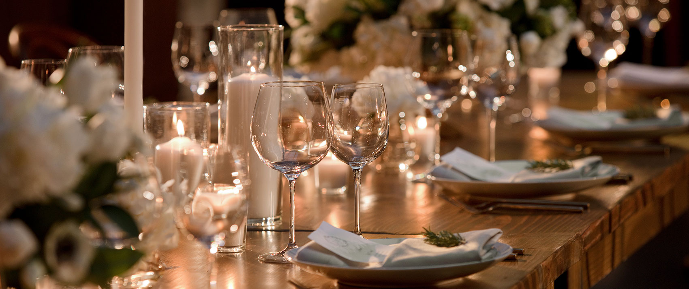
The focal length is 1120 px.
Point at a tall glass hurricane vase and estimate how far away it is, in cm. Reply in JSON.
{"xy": [240, 101], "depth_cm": 147.8}
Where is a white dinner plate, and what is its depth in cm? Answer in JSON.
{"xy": [517, 187], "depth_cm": 162.8}
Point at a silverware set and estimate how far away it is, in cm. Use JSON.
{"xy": [515, 204], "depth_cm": 158.1}
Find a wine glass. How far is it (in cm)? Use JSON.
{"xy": [291, 136], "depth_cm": 131.8}
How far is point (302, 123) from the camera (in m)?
1.32
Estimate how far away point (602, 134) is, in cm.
209.7
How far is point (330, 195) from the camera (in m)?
1.72
